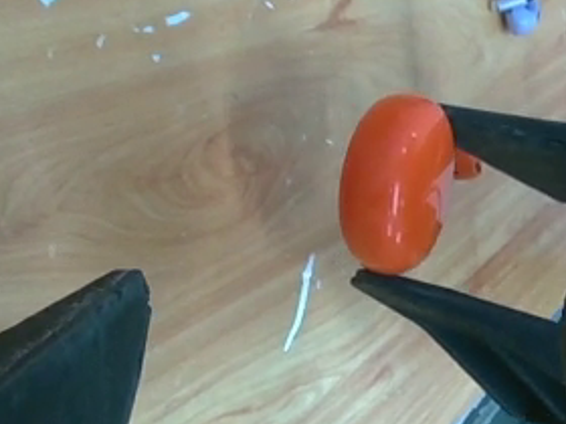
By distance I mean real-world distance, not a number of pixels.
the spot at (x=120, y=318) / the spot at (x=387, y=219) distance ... 0.084 metres
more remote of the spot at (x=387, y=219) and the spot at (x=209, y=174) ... the spot at (x=209, y=174)
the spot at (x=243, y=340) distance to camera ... 0.253 metres
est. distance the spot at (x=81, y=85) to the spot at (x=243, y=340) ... 0.098 metres
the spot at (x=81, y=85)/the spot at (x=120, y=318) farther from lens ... the spot at (x=81, y=85)
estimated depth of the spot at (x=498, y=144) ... 0.220 metres
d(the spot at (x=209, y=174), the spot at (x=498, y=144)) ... 0.084 metres
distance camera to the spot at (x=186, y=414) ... 0.237 metres
